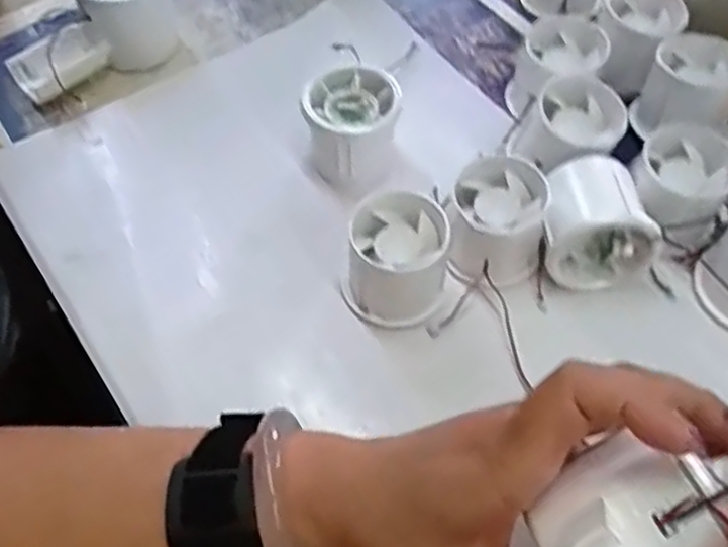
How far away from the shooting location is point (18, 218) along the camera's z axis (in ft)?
1.372

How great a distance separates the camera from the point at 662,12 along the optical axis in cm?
46.0

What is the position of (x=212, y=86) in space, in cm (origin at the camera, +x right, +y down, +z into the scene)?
(-10.3, -12.7, 48.3)

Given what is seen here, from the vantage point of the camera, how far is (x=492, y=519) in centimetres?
23.7

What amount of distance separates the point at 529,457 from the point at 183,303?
226 mm

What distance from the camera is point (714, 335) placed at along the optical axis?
38.4 centimetres

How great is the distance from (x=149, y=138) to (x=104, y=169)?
0.120ft

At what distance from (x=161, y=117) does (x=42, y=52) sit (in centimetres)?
8.3

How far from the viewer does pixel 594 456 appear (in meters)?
0.250

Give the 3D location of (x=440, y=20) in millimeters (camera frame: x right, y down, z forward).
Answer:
(57, -186, 526)

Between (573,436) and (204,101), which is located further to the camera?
(204,101)

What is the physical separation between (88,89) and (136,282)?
0.521 feet

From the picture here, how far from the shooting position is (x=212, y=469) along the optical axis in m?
0.281

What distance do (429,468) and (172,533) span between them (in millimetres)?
104

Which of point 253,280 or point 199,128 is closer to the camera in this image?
point 253,280

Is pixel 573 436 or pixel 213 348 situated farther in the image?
pixel 213 348

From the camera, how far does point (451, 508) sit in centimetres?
23.9

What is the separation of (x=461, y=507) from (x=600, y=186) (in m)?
0.196

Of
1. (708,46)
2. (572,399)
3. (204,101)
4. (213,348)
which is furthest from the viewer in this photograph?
(204,101)

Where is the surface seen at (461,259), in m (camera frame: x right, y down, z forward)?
(0.052, -0.008, 0.380)

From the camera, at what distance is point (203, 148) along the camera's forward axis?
0.449m

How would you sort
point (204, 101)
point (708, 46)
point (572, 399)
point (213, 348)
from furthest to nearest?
1. point (204, 101)
2. point (708, 46)
3. point (213, 348)
4. point (572, 399)

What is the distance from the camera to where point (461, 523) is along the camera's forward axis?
0.779ft
